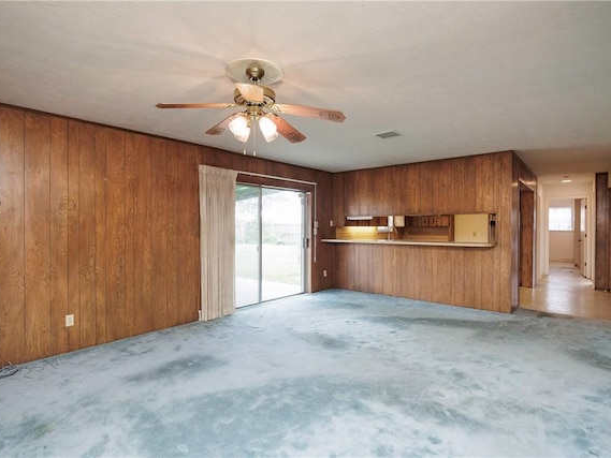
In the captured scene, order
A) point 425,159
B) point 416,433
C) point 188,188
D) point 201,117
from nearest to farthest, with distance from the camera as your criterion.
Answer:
point 416,433 < point 201,117 < point 188,188 < point 425,159

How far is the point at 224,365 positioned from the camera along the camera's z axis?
3.30 meters

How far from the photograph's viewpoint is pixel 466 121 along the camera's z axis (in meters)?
3.83

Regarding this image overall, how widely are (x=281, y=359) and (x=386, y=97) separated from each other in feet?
8.73

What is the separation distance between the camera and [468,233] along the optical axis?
5.88m

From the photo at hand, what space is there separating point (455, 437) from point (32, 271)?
3.95 m

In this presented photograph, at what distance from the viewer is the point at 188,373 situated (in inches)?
122

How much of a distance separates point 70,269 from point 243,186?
8.92ft

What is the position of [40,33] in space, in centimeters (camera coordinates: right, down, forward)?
(-160, -117, 208)

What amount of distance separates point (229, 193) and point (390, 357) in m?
3.17

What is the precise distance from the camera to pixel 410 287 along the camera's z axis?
20.9ft

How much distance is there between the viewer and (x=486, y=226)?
5607 millimetres

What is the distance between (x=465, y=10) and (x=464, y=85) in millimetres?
1081

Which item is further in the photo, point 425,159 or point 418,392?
point 425,159

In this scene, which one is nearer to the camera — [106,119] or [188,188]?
[106,119]

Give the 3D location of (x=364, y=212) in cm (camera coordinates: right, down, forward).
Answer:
(117, -32, 694)

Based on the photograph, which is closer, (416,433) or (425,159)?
(416,433)

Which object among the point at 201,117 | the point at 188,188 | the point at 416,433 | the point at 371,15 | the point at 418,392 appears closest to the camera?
the point at 371,15

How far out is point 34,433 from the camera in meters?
2.22

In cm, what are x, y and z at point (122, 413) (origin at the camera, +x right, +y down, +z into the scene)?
(-129, 130, 245)

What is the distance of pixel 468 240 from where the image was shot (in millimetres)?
5863

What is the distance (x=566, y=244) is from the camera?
13229 millimetres

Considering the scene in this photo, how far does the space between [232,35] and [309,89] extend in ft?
3.04
